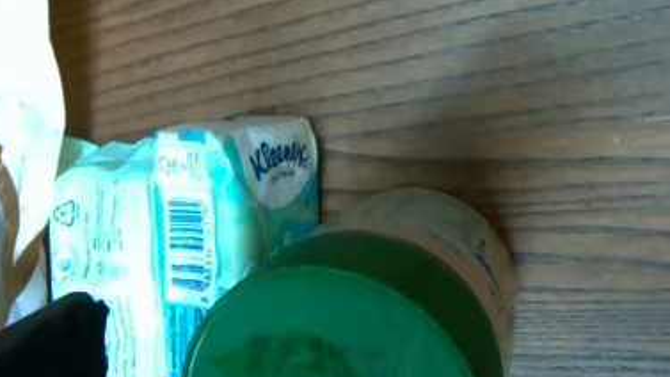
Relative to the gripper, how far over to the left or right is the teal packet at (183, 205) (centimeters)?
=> Something like 6.2 cm to the left.
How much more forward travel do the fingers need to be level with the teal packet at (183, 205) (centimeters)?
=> Still 6.1 cm.
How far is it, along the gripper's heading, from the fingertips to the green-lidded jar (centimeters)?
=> Estimated 1.0 cm.
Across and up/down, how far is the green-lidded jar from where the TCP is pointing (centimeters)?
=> Correction is 1.1 cm to the left and 1.5 cm down.
